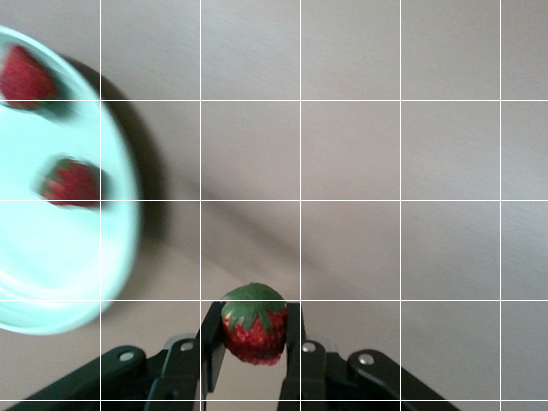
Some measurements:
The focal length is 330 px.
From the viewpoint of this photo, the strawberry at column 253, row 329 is 13.3 centimetres away.
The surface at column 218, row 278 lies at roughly 22.0 centimetres from the camera.
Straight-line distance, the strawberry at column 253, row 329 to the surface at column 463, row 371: 14.8 centimetres.
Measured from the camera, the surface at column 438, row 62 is 17.0 centimetres away.
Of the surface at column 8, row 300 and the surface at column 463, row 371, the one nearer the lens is the surface at column 463, row 371.
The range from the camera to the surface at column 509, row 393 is 19.6 centimetres.
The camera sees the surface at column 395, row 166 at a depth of 18.4 centimetres.
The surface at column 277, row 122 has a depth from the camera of 19.3 centimetres.
